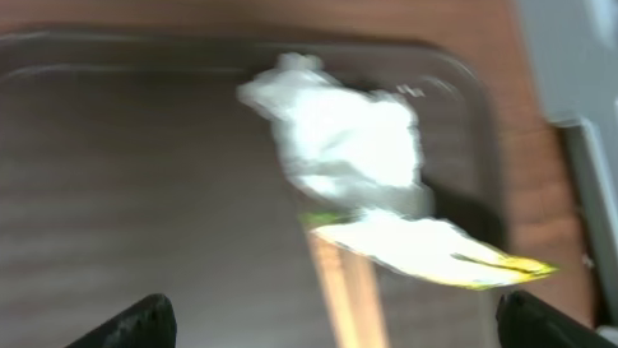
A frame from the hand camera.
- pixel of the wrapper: <438, 250>
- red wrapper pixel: No red wrapper in this image.
